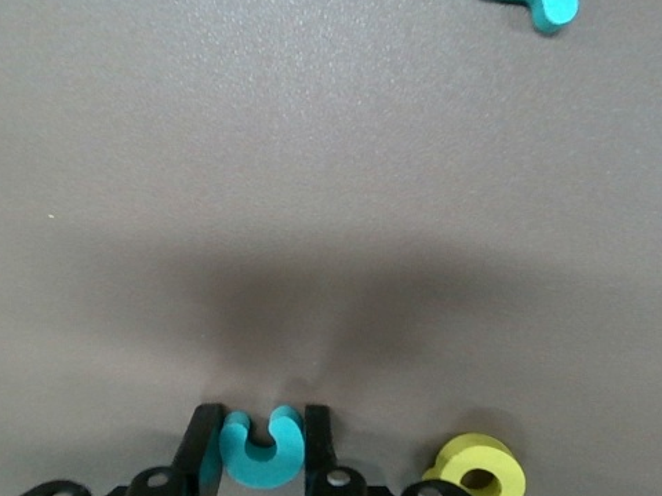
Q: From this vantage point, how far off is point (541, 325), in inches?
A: 6.0 in
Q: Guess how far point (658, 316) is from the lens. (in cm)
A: 15.4 cm
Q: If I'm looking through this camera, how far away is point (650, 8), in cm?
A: 14.0 cm
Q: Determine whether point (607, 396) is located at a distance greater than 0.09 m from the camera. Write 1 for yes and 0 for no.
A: 1
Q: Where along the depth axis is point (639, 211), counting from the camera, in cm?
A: 14.9 cm
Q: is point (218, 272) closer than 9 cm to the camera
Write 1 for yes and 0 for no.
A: 0
